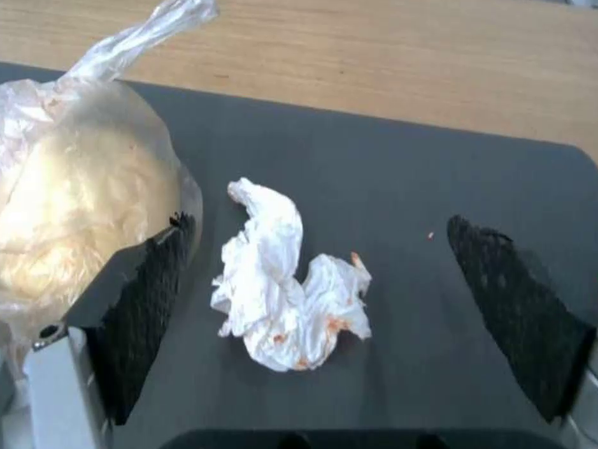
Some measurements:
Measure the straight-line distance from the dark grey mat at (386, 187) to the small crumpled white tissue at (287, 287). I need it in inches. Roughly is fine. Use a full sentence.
The distance from the dark grey mat at (386, 187) to the small crumpled white tissue at (287, 287) is 4 in.
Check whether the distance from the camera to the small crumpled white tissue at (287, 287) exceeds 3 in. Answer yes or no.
Yes
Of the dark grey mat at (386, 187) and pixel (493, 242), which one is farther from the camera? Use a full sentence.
Measured from the camera, the farther of pixel (493, 242) and the dark grey mat at (386, 187) is the dark grey mat at (386, 187).
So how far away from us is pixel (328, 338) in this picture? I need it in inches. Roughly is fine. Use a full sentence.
In this image, the depth of pixel (328, 338) is roughly 5 in.
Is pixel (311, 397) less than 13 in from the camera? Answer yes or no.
Yes
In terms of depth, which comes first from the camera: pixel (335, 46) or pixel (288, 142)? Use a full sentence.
The nearer to the camera, of pixel (335, 46) and pixel (288, 142), is pixel (288, 142).
